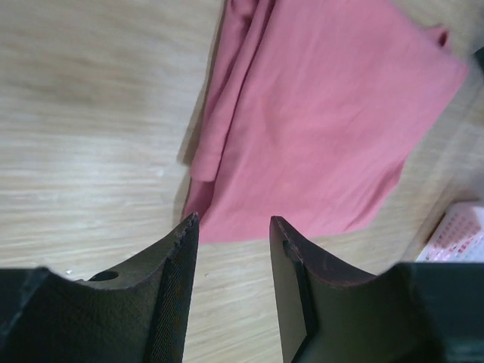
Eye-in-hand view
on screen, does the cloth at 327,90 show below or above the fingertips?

Above.

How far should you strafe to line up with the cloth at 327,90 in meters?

Right: 0.068 m.

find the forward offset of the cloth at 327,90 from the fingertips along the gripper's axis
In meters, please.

Approx. 0.113 m.

